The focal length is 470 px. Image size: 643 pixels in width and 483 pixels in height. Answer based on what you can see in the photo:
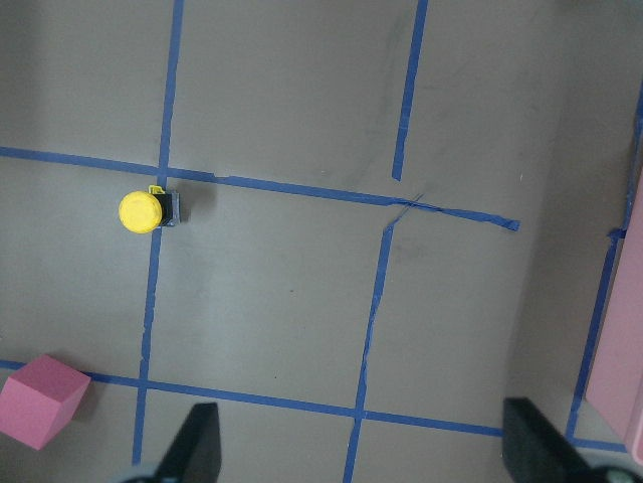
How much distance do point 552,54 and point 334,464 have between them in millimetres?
492

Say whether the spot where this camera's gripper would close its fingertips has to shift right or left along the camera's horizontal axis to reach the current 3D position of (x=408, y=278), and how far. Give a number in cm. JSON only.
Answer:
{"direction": "right", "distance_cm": 7.9}

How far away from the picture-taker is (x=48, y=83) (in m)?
0.479

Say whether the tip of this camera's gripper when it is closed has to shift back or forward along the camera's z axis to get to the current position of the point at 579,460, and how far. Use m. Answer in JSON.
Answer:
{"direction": "back", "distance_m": 0.049}

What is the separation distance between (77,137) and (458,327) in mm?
450

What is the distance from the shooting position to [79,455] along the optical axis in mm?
529

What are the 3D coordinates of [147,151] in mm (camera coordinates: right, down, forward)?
(-183, -96, 486)

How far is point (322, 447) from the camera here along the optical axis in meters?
0.522

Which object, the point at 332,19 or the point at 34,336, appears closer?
the point at 332,19

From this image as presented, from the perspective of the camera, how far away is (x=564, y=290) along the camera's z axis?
496mm

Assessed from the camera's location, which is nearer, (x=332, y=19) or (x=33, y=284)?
(x=332, y=19)

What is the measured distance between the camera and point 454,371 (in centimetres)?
50.9

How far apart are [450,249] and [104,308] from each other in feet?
1.240

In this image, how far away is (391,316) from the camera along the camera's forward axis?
50.3cm

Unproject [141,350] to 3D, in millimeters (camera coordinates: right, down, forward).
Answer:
(-200, 118, 512)

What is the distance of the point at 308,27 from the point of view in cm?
46.8

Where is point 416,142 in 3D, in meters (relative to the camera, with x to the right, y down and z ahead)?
(0.096, -0.104, 0.481)

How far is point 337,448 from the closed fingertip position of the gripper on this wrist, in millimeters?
400

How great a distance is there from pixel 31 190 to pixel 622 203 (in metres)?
0.622

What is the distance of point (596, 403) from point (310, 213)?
1.182ft

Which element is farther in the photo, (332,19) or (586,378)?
(586,378)

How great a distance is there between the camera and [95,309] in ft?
1.666

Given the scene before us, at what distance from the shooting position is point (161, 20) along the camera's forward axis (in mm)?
470

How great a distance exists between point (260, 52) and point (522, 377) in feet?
1.451

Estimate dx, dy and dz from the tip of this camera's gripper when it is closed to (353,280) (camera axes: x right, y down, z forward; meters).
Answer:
(0.020, -0.018, 0.338)
